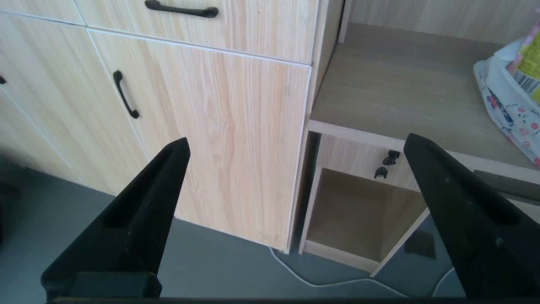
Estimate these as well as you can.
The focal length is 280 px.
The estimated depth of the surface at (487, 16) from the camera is 28 inches.
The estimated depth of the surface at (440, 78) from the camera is 25 inches.
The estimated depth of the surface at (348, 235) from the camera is 37 inches.
